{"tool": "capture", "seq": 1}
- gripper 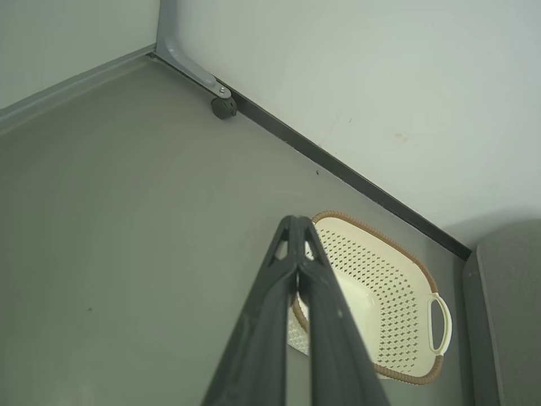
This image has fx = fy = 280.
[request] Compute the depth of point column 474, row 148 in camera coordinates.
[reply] Approximately 61.0 cm.
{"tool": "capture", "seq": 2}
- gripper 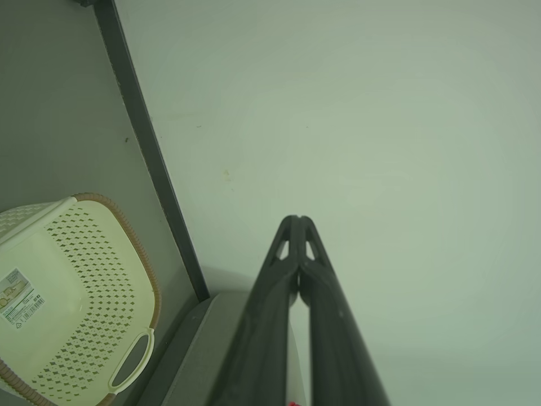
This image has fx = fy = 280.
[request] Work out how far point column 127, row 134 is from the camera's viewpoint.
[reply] Approximately 72.5 cm.
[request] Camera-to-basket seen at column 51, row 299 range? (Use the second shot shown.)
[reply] Approximately 49.0 cm.
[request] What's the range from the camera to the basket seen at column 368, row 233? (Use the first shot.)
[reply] Approximately 52.6 cm.
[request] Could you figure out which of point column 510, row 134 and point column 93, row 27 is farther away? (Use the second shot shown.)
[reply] Point column 93, row 27.
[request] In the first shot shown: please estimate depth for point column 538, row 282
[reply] Approximately 51.2 cm.
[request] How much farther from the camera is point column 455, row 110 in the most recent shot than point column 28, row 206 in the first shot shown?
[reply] 8.5 cm.
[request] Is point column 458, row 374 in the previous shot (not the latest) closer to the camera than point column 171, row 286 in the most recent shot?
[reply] Yes.
